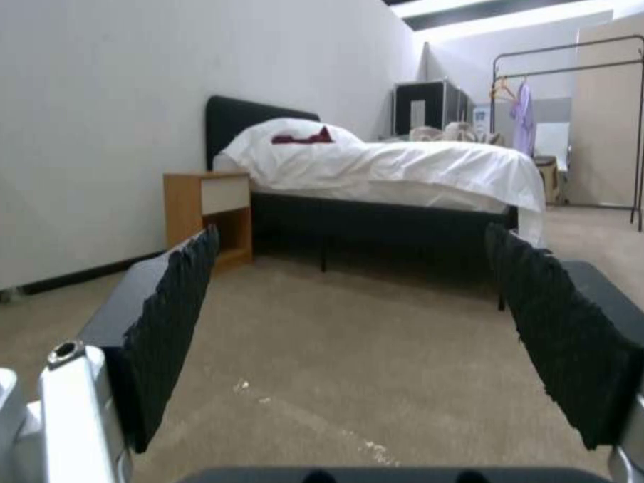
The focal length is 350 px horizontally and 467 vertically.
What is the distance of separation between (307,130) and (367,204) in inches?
34.08

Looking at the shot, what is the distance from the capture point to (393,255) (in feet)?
7.815

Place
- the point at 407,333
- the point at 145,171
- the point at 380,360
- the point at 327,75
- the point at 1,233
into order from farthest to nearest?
the point at 327,75 > the point at 145,171 > the point at 1,233 > the point at 407,333 > the point at 380,360

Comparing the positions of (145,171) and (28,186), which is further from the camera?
(145,171)

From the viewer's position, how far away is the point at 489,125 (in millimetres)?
4630

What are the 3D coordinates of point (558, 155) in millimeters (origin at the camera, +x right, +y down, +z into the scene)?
(3513, -958, 5103)

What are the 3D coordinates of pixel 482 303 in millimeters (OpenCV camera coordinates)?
(746, 218, 1600)

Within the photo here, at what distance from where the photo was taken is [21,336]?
1327 mm

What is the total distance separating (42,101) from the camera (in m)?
1.705

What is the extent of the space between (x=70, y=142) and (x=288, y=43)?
196.2 cm

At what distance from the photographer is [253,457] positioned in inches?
31.23

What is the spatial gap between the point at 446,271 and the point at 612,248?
1.554 meters

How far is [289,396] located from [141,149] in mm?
1696

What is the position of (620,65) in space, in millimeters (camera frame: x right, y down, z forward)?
(3842, -1706, 4427)

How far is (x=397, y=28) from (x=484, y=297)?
4.478m

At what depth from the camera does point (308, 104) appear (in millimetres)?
3506

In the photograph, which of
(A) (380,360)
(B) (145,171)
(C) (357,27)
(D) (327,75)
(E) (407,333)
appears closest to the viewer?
(A) (380,360)

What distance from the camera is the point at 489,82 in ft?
17.813

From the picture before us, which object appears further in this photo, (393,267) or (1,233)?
(393,267)

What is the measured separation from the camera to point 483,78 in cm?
548.4

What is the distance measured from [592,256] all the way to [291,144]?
212.3 cm

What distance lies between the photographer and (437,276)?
6.454 ft
